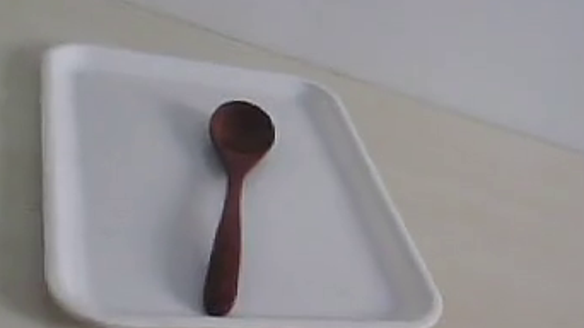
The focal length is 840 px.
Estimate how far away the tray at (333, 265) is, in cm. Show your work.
Real span ≈ 19.9 cm
Edges: (45, 187), (386, 191)
Span in the image = sqrt((386 - 45)^2 + (191 - 187)^2) = 341 px
Distance = focal length * real span / span in the image = 840 * 19.9 / 341 = 49.0 cm
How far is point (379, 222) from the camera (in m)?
0.506
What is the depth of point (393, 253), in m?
0.485
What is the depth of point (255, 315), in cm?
41.1
